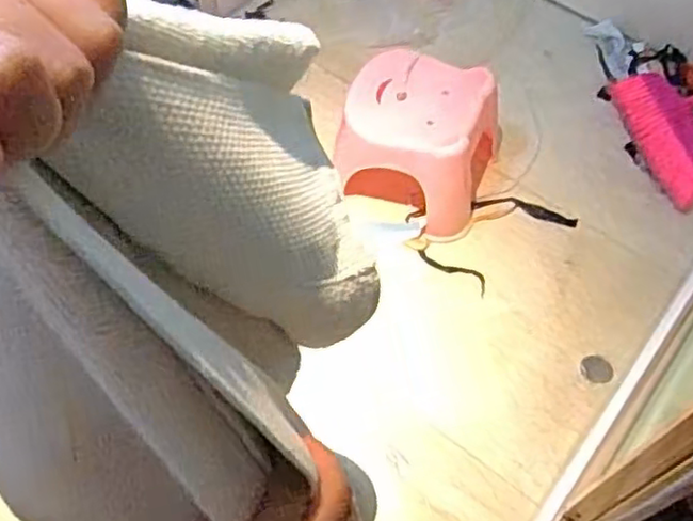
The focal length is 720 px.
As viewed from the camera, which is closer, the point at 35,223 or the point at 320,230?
the point at 35,223

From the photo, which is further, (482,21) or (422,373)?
(482,21)

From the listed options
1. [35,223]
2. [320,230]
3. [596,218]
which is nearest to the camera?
[35,223]

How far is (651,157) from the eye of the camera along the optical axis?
1623 mm

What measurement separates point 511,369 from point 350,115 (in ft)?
1.92

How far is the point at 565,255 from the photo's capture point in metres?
1.51

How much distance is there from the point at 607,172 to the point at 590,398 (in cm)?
53.1

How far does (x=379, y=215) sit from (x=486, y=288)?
268 millimetres

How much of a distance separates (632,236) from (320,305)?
50.63 inches

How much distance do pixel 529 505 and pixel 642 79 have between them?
3.563 ft

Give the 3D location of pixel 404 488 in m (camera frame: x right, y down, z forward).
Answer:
(0.103, 0.403, 1.299)

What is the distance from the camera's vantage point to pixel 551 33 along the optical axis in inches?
74.44

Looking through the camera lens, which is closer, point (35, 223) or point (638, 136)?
point (35, 223)

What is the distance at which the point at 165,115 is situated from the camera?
24.6 centimetres

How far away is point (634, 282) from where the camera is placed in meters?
1.46

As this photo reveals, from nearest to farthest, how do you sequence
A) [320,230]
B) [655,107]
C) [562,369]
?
[320,230] → [562,369] → [655,107]

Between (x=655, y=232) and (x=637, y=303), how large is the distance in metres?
0.17

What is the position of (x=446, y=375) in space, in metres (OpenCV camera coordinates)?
(0.192, 0.221, 1.407)

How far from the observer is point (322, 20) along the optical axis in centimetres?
184.4

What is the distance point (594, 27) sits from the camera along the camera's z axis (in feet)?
6.20

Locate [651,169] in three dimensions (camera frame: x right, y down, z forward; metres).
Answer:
(0.673, -0.201, 1.604)

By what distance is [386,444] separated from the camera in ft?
4.41

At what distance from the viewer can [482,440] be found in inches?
52.69
